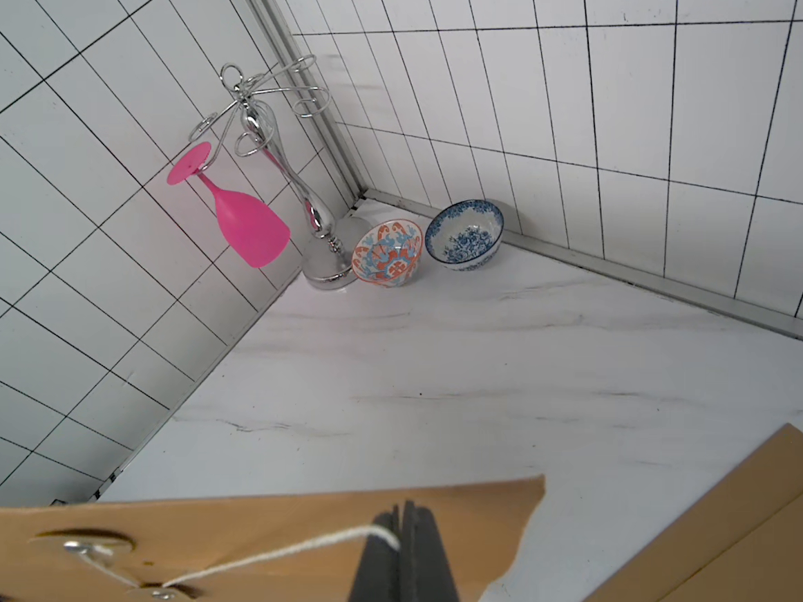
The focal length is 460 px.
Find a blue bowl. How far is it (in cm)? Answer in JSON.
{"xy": [466, 236], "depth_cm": 72.5}
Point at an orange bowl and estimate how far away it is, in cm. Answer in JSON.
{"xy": [386, 254], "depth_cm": 76.9}
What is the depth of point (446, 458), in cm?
54.3
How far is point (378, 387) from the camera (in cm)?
63.9
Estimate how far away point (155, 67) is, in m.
0.672
